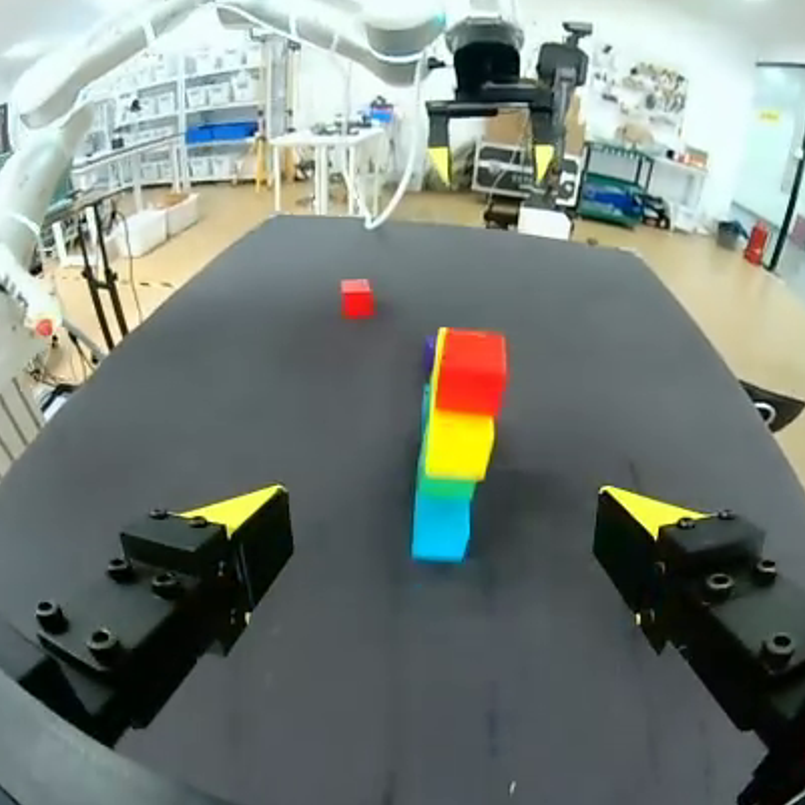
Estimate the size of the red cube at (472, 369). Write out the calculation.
Real size ≈ 3.9 cm
Edge pixels: (467, 411), (477, 331)
Apparent size = √((477 - 467)² + (411 - 331)²) = 81 px
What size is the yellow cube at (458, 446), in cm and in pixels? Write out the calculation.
Real size ≈ 3.2 cm
Edge pixels: (425, 442), (491, 451)
Apparent size = √((491 - 425)² + (451 - 442)²) = 67 px
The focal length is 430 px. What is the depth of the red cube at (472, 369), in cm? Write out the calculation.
Depth = focal length · real size / apparent size = 430 · 3.9 / 81 = 20.7 cm
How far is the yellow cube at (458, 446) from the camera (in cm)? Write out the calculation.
Depth = focal length · real size / apparent size = 430 · 3.2 / 67 = 20.5 cm
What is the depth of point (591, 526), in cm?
24.9
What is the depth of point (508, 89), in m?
0.39
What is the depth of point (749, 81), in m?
3.37
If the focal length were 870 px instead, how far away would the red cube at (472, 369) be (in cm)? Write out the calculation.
Depth = focal length · real size / apparent size = 870 · 3.9 / 81 = 41.9 cm
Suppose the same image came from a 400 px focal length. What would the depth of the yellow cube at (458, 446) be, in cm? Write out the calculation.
Depth = focal length · real size / apparent size = 400 · 3.2 / 67 = 19.1 cm
